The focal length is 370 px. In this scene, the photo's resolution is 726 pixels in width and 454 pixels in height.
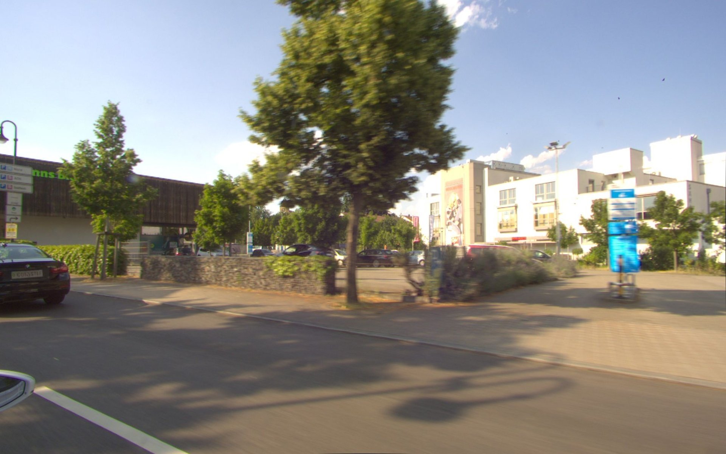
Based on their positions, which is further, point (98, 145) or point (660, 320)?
point (98, 145)

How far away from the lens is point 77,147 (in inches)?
492

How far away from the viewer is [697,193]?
133ft

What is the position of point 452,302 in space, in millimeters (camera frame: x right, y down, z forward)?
(2060, 1526, 8562)

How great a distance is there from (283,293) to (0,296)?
5.40 metres

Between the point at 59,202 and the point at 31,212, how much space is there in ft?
8.06

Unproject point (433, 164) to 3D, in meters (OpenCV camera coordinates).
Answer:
(1.75, -1.67, 9.26)

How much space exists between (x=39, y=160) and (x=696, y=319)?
50.0m

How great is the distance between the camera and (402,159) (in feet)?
26.5

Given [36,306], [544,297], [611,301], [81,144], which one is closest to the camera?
[36,306]

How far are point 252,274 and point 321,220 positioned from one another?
701 inches

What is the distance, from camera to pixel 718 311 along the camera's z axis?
8.17m

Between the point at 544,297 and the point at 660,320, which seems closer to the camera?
the point at 660,320

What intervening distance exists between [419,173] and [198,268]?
7428 mm

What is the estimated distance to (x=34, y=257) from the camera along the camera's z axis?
27.3 ft

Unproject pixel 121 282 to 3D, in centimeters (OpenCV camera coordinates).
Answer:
(-780, 152, 1200)

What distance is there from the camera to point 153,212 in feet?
151

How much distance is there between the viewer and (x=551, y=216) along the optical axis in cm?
5356

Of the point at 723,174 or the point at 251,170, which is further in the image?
the point at 723,174

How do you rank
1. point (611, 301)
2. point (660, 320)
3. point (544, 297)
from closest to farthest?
point (660, 320)
point (611, 301)
point (544, 297)

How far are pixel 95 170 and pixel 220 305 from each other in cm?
908

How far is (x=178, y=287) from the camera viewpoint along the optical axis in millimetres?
10824

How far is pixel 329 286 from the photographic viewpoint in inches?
373
